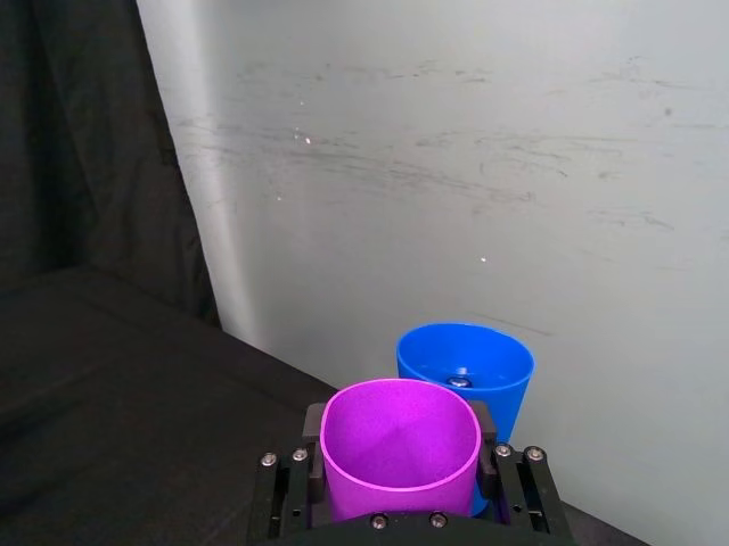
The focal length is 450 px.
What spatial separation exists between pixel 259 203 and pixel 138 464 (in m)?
0.59

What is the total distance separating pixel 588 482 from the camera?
67.1 centimetres

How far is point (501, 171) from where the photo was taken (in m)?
0.57

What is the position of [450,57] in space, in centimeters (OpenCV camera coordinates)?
(10.7, -26.9, 55.3)

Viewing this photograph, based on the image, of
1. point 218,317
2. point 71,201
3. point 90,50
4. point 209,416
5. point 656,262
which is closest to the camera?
point 209,416

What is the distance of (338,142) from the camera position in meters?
0.70

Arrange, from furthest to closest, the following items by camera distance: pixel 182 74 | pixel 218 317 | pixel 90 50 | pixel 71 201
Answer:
pixel 218 317 > pixel 182 74 > pixel 71 201 > pixel 90 50

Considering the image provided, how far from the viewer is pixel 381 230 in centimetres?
72.1

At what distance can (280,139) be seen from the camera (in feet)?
2.55

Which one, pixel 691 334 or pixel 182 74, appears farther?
pixel 182 74

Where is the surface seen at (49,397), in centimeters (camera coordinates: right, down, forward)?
(-32.0, 12.6, 45.3)

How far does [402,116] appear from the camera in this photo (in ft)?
2.04

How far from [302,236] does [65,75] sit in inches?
17.62

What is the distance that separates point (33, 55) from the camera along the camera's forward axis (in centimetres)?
64.6

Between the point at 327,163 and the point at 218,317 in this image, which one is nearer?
the point at 327,163

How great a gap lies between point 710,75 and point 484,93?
8.72 inches

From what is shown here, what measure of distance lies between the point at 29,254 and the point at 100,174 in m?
0.17

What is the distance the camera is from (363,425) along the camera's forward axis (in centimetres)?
16.5

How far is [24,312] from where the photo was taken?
61.4 centimetres

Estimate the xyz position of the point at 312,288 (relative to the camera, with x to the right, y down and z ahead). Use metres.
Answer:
(-0.100, 0.028, 0.878)

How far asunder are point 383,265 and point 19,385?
1.644ft

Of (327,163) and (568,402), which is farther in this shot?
(327,163)

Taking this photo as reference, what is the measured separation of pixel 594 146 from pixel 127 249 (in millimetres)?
783
